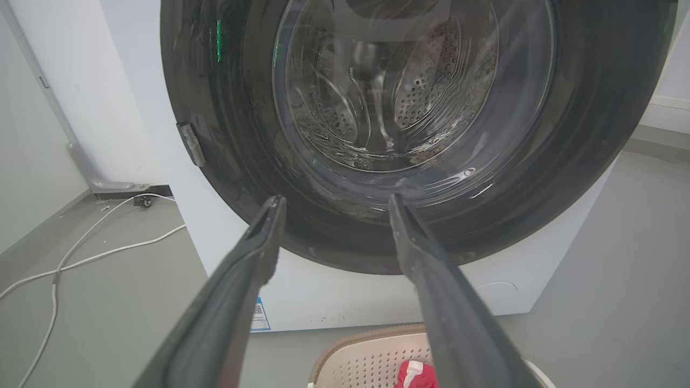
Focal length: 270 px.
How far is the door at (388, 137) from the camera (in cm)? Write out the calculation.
Actual size ~ 48.6 cm
Opposite edges: (180, 137), (629, 137)
Size in the image = 629 - 180 = 449 px
Distance = focal length * actual size / size in the image = 270 * 48.6 / 449 = 29.2 cm
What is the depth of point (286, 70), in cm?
29.0
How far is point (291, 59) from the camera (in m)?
0.287
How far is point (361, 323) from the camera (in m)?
0.517
